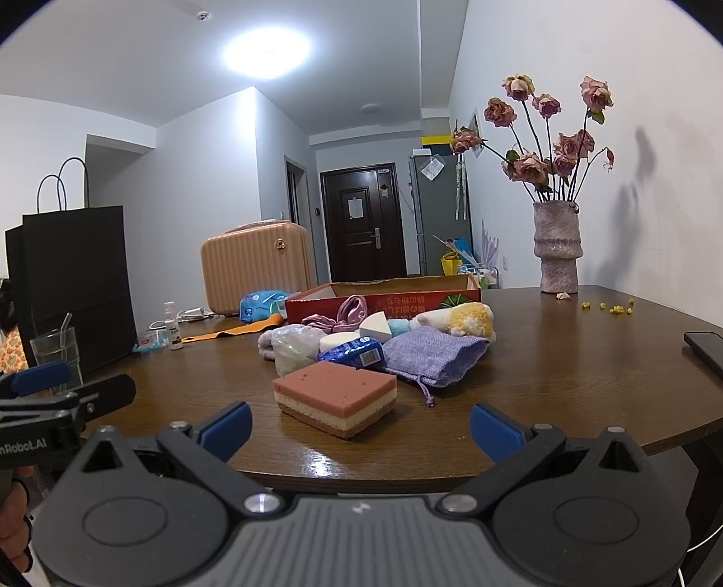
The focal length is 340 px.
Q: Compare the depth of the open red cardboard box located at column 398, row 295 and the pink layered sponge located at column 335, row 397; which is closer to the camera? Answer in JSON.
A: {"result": "pink layered sponge"}
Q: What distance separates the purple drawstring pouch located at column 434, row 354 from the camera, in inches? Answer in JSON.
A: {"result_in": 13.4}
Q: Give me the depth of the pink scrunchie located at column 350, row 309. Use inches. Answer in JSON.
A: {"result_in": 20.4}
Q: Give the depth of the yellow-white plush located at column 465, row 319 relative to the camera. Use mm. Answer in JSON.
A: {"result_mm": 397}
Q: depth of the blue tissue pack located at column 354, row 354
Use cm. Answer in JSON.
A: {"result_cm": 37.9}
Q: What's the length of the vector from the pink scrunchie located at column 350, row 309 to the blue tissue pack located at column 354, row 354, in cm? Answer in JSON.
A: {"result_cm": 15.0}
